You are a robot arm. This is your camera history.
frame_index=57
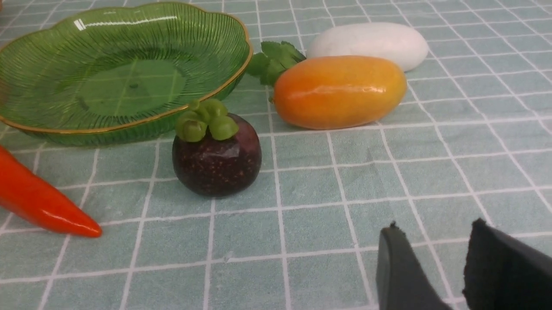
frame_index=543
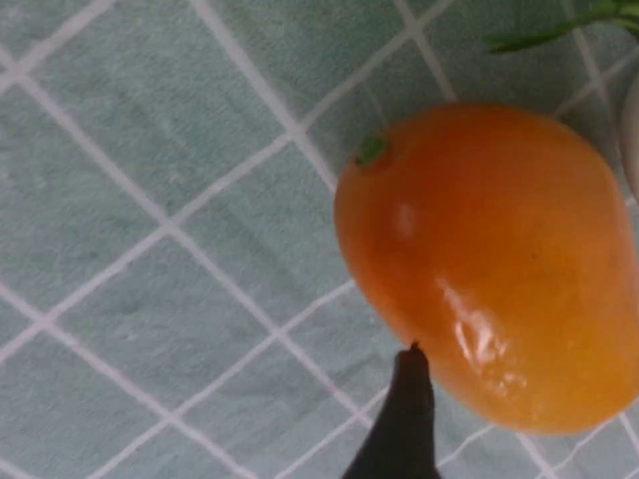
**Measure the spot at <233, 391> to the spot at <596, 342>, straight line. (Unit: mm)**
About 108 millimeters.

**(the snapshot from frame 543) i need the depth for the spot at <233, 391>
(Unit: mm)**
About 191 millimeters.

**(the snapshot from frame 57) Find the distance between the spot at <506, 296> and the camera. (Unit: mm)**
About 88 millimeters.

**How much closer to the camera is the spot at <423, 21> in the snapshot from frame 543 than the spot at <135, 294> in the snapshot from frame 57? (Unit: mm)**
72 millimeters.

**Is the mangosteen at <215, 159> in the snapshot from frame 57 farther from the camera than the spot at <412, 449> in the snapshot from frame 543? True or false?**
True.

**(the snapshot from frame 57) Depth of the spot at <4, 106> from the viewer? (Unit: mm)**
About 354 millimeters.

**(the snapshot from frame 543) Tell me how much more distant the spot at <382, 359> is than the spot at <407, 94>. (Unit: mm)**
About 36 millimeters.

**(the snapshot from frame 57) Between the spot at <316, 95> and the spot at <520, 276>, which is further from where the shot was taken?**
The spot at <316, 95>.

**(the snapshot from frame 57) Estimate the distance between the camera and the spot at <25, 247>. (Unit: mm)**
About 259 millimeters.

